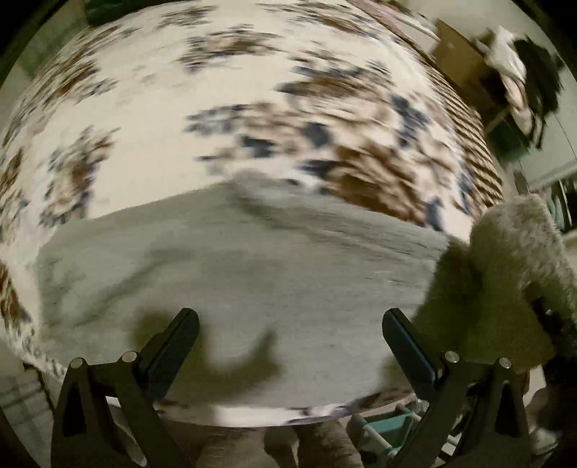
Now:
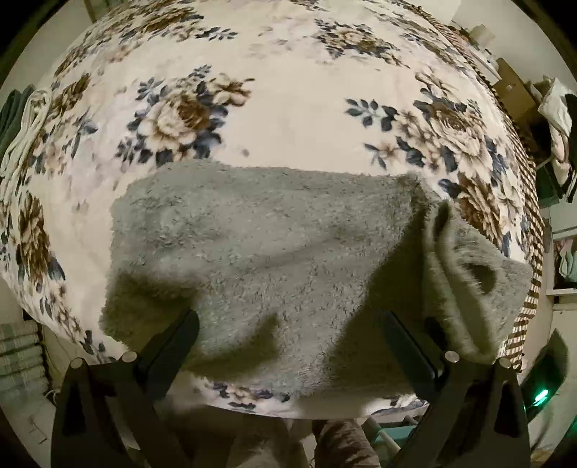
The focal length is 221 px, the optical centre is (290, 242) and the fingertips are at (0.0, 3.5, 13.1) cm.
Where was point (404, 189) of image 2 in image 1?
[228, 193]
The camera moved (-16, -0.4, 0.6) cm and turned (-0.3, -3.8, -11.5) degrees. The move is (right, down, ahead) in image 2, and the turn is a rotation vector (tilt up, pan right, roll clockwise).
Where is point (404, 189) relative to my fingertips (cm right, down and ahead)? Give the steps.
Same point in image 1: (228, 193)
Lens distortion: too large to triangulate
Estimated depth ≈ 22.1 cm
Right of the camera ≈ 12.9 cm
Down from the camera ≈ -6.1 cm
Offset = (right, down, depth) - fingertips = (12.9, -6.1, 22.1) - (0.0, 3.5, 13.1) = (12.9, -9.6, 9.0) cm
Would the fingertips close on that exact spot? no
